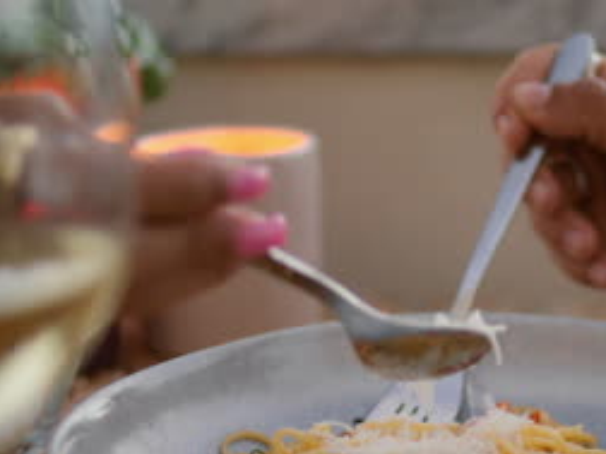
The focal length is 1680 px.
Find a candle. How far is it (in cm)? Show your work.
Position in the image: (248, 287)
Edges: (229, 339), (270, 126)
Apparent size = sqrt((270 - 229)**2 + (339 - 126)**2) = 217 px
True size ~ 8.9 cm
Distance = focal length * true size / apparent size = 1680 * 8.9 / 217 = 68.9 cm
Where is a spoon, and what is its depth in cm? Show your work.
Position in the image: (385, 330)
Edges: (253, 263), (470, 366)
Apparent size = sqrt((470 - 253)**2 + (366 - 263)**2) = 240 px
True size ~ 7.7 cm
Distance = focal length * true size / apparent size = 1680 * 7.7 / 240 = 53.9 cm
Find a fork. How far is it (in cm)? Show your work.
Position in the image: (484, 251)
Edges: (422, 419), (580, 34)
Apparent size = sqrt((580 - 422)**2 + (419 - 34)**2) = 416 px
True size ~ 14.6 cm
Distance = focal length * true size / apparent size = 1680 * 14.6 / 416 = 59.0 cm
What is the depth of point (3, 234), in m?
0.347
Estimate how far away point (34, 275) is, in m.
0.354
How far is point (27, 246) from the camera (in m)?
0.351
